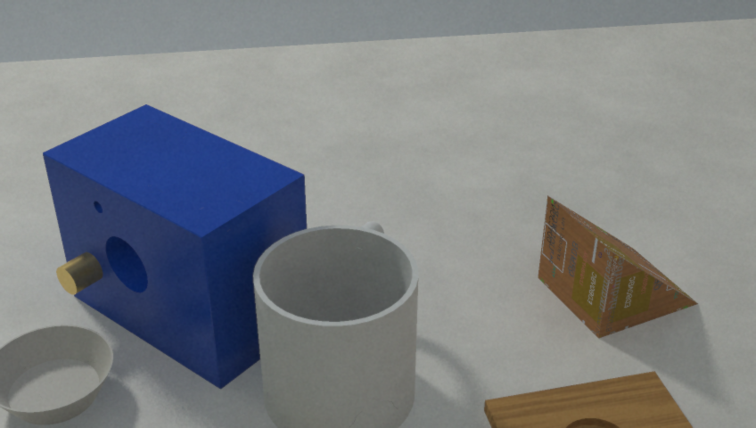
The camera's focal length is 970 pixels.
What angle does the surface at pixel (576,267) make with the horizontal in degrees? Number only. 90
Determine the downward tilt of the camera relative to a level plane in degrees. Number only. 34
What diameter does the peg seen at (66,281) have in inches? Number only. 0.7
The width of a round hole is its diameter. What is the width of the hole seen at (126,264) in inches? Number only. 1.4
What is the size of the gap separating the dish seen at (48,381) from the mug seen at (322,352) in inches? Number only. 3.1
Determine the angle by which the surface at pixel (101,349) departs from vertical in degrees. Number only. 28
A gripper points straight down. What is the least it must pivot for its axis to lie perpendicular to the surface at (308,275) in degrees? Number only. 90
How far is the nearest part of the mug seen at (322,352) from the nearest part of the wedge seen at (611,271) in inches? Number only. 3.9
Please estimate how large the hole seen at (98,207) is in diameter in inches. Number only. 0.3
